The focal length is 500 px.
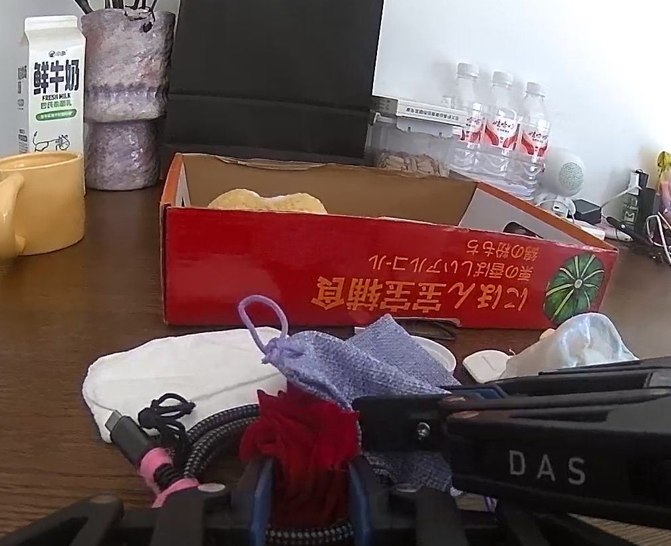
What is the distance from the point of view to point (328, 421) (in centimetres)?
14.1

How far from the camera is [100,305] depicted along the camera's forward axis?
0.977ft

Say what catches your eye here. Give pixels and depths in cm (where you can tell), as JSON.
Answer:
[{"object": "braided cable", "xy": [207, 433]}, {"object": "white cloth", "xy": [181, 372], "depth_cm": 21.7}, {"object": "red fabric pouch", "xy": [304, 442], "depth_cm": 13.7}]

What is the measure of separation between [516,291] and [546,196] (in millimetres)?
528

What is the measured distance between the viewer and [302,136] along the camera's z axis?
620 millimetres

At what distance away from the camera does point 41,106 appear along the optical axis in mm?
484

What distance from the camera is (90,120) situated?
0.56 metres

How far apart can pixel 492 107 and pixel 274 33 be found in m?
0.35

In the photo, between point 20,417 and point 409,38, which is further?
point 409,38

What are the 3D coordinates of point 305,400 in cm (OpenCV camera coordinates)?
(-0.9, 3.9, 14.8)

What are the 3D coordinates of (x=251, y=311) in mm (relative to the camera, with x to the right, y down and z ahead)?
(-49, 22, 283)

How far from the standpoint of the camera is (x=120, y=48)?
0.53m

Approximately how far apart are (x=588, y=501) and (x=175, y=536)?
0.08 metres

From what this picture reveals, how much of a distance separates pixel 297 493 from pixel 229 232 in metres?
0.16

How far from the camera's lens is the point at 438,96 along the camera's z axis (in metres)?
0.74

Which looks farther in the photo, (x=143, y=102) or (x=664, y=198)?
(x=664, y=198)

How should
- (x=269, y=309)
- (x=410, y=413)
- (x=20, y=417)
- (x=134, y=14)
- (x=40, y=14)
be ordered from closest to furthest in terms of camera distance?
1. (x=410, y=413)
2. (x=20, y=417)
3. (x=269, y=309)
4. (x=134, y=14)
5. (x=40, y=14)

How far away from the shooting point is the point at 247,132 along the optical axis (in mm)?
607
